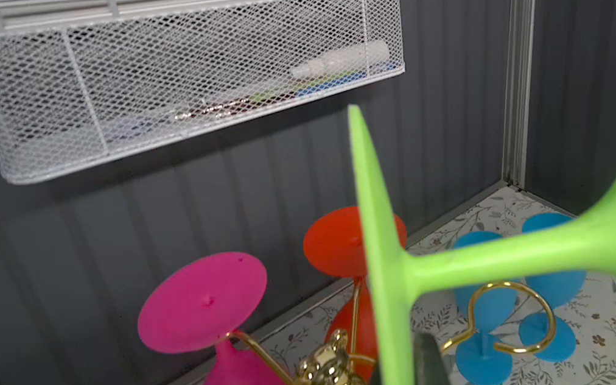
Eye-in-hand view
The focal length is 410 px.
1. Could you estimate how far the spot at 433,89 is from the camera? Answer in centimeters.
Looks like 69.7 cm.
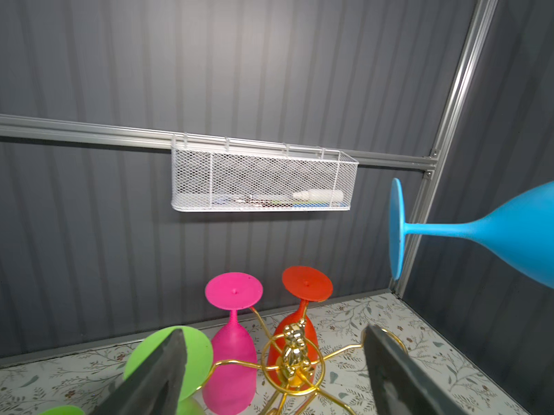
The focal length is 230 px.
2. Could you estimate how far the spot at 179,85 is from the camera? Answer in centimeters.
Looks like 46.3 cm.
